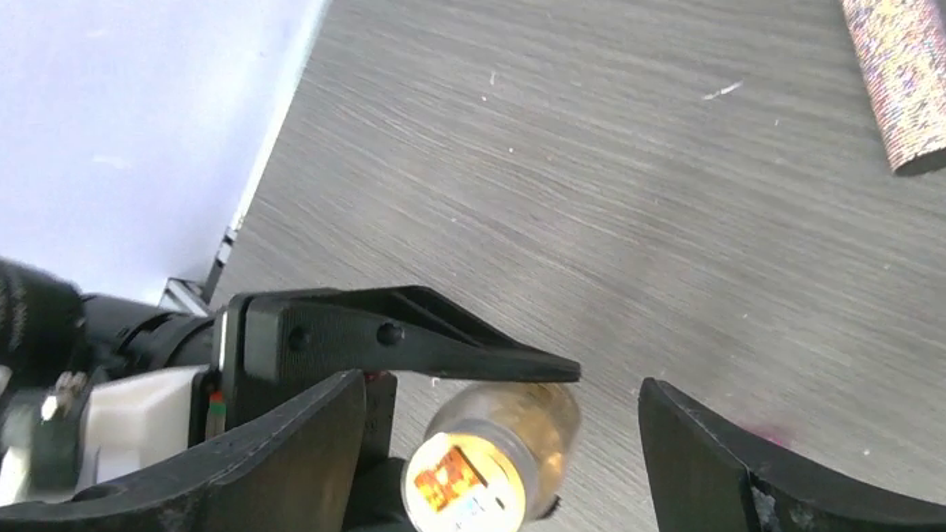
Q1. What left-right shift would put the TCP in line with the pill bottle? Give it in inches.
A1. From here, 0.2 in left.

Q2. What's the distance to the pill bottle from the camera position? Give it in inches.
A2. Approximately 6.7 in.

